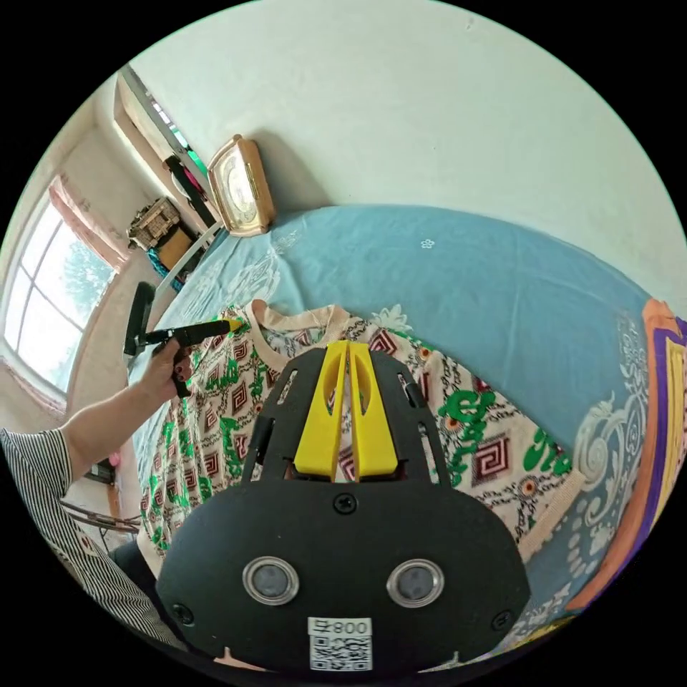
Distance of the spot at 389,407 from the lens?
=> 7.8 centimetres.
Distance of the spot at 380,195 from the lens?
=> 44.6 centimetres.
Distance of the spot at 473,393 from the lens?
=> 19.8 centimetres.
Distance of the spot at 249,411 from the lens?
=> 30.6 centimetres.
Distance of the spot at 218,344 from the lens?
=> 42.5 centimetres.
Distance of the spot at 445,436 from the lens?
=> 19.1 centimetres.
